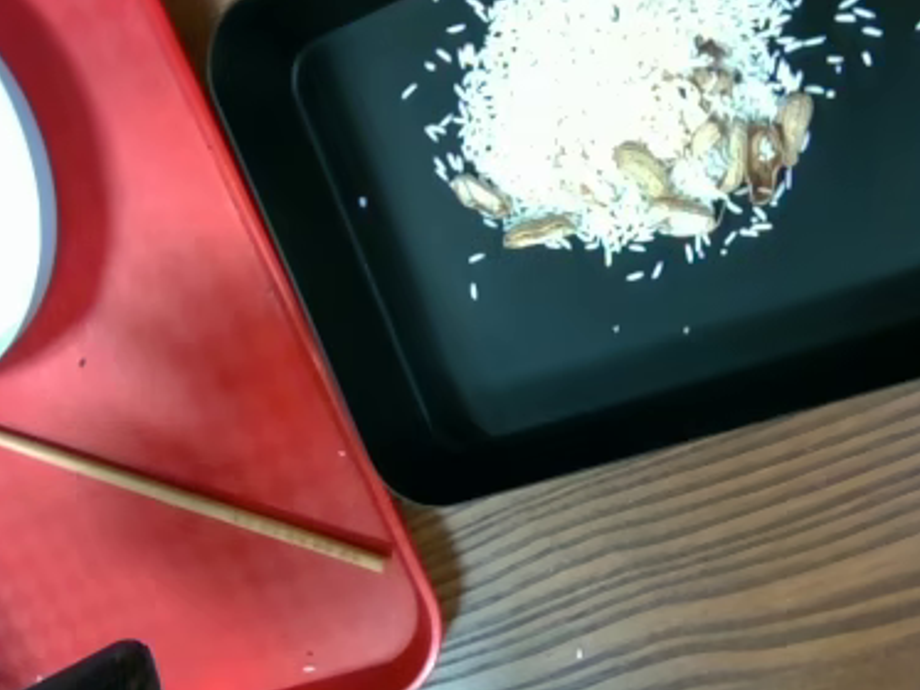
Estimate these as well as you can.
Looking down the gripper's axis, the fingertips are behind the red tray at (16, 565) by 24.8 cm.
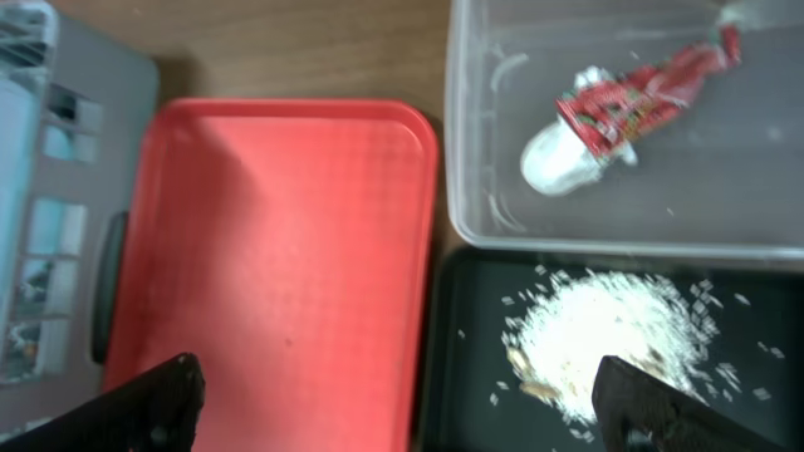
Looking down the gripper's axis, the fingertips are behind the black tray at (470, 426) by 15.1 cm.
